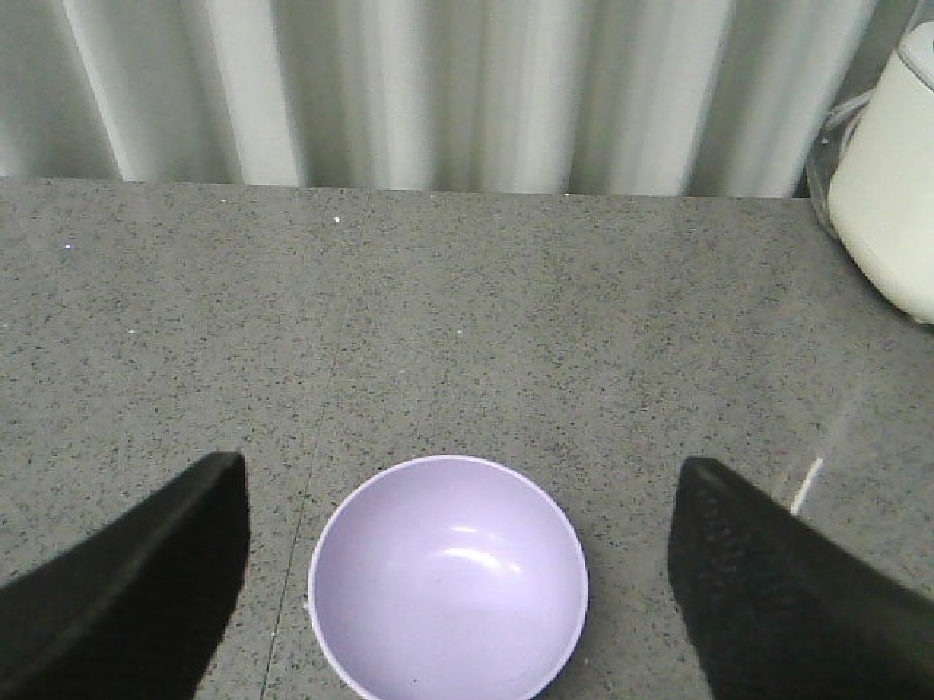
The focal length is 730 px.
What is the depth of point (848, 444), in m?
0.487
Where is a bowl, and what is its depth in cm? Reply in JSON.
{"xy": [448, 569], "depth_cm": 39.9}
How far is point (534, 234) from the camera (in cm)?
65.1
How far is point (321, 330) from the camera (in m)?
0.557
